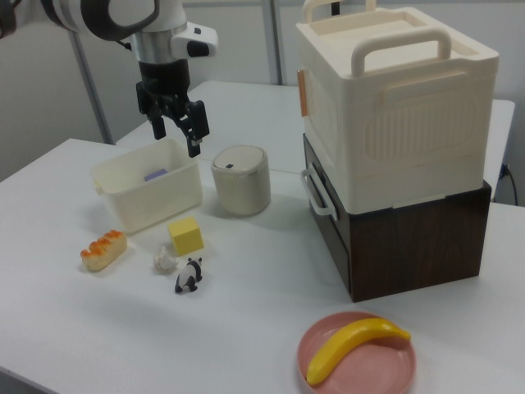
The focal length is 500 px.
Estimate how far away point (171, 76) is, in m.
0.763
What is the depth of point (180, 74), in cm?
77.1
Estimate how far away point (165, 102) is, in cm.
81.4
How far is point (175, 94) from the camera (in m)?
0.781
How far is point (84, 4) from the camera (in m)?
0.611
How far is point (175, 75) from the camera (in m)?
0.766
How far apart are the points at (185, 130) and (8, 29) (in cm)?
28.4
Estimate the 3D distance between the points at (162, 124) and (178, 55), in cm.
17.9
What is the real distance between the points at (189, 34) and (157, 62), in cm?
6.7
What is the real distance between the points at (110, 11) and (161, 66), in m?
0.147
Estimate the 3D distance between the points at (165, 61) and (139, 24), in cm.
8.7
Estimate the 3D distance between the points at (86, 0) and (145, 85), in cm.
18.9
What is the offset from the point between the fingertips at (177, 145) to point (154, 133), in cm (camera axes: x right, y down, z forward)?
-4.3, -2.3, 1.0
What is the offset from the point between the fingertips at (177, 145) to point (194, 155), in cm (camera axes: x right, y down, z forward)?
3.3, 2.0, -3.1
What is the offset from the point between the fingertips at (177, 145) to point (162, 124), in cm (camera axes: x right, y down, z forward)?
-2.9, -4.0, 1.3
